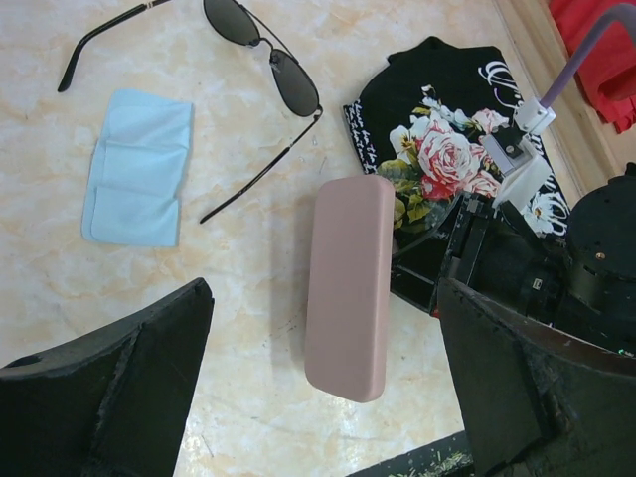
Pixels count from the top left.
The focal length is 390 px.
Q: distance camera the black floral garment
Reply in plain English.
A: Measured from the camera, the black floral garment is 15.5 inches away.
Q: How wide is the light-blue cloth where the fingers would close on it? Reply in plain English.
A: To fit around the light-blue cloth, the fingers should spread 2.7 inches.
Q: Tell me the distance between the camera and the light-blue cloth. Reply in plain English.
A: The range from the camera to the light-blue cloth is 12.4 inches.
